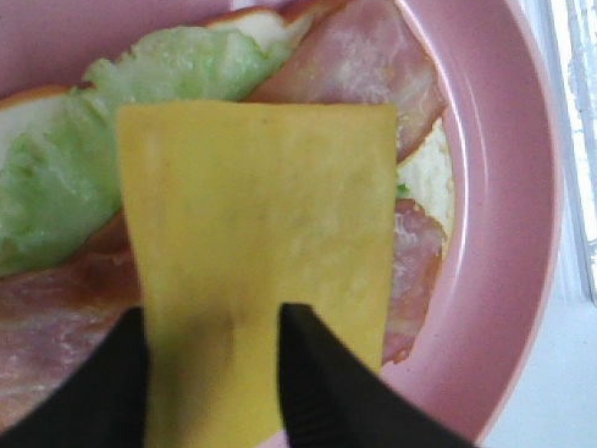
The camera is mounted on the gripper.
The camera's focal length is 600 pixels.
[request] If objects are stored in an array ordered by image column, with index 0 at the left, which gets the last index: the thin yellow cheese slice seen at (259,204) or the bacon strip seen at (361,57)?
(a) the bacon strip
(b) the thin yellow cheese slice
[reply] a
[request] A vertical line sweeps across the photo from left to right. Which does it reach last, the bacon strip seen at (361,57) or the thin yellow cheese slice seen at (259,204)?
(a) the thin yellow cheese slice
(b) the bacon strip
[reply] b
